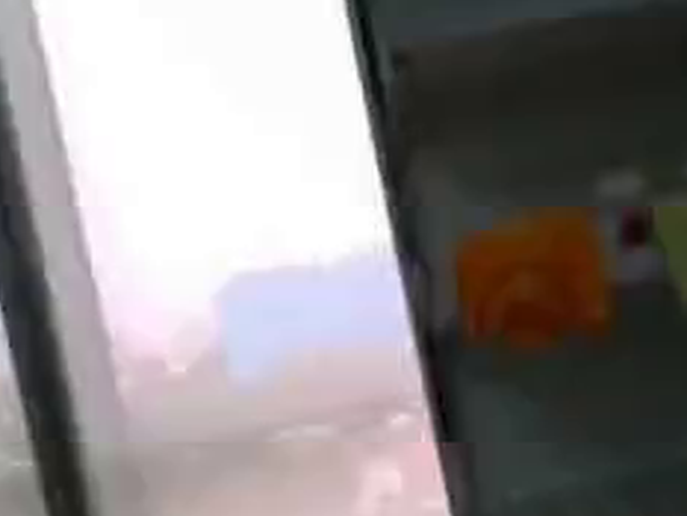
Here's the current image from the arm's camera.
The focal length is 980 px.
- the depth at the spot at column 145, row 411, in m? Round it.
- 1.81 meters
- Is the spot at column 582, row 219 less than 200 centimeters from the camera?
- yes
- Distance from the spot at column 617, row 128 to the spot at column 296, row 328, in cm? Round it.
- 66 centimeters
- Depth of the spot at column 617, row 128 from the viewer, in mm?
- 1563 millimeters
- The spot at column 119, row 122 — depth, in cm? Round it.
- 184 centimeters
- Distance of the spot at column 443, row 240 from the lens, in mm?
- 1553 millimeters
